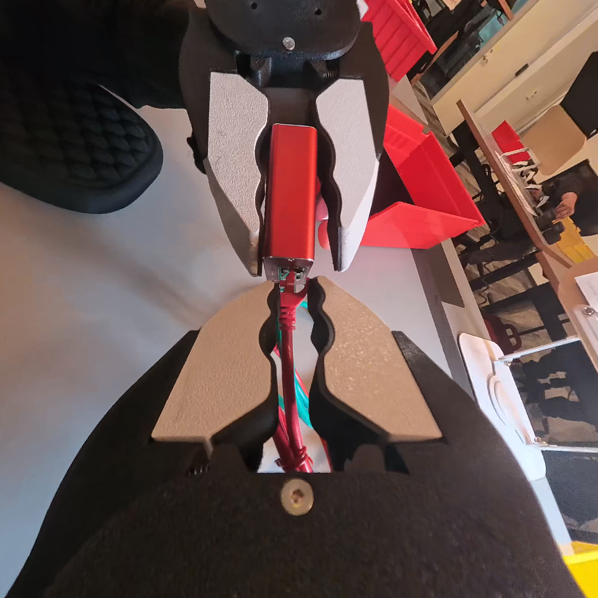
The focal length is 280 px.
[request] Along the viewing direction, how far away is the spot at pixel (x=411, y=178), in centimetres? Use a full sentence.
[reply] In this image, the depth of the spot at pixel (x=411, y=178) is roughly 56.4 centimeters.
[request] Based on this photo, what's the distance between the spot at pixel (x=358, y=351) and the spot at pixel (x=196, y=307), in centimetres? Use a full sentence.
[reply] The direct distance between the spot at pixel (x=358, y=351) and the spot at pixel (x=196, y=307) works out to 18.1 centimeters.
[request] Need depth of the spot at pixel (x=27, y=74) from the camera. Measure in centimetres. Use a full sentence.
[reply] The picture puts the spot at pixel (x=27, y=74) at a depth of 21.2 centimeters.
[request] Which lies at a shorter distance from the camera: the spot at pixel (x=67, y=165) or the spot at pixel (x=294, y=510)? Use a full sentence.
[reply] Out of the spot at pixel (x=67, y=165) and the spot at pixel (x=294, y=510), closest to the camera is the spot at pixel (x=294, y=510).
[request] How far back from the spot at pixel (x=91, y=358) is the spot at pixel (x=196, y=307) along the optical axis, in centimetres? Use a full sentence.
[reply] Relative to the camera, the spot at pixel (x=196, y=307) is deeper than the spot at pixel (x=91, y=358) by 5.5 centimeters.
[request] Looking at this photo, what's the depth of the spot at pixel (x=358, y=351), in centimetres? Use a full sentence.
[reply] From where the picture was taken, the spot at pixel (x=358, y=351) is about 8.6 centimeters away.
